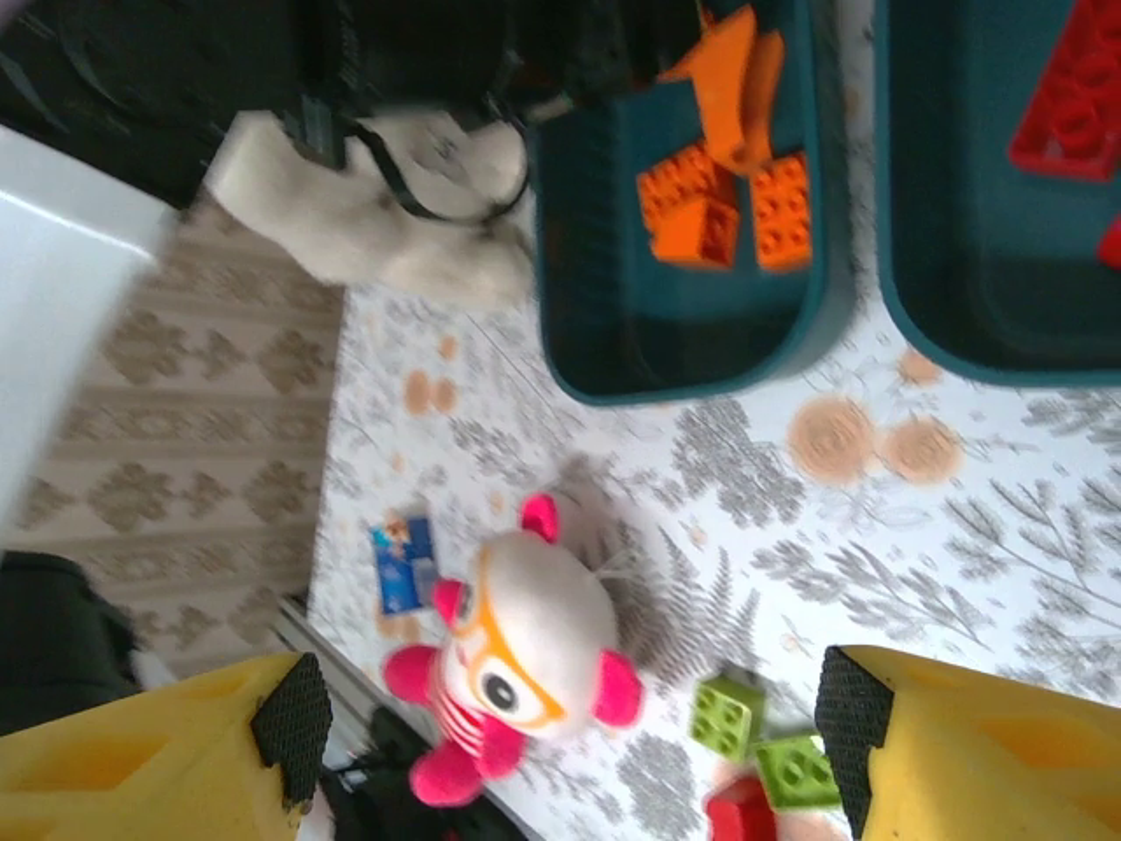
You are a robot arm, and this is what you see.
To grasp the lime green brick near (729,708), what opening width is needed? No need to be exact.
0.03 m.
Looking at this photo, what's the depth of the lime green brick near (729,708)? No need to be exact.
0.34 m.
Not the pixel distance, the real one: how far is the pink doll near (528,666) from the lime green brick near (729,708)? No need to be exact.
0.11 m.
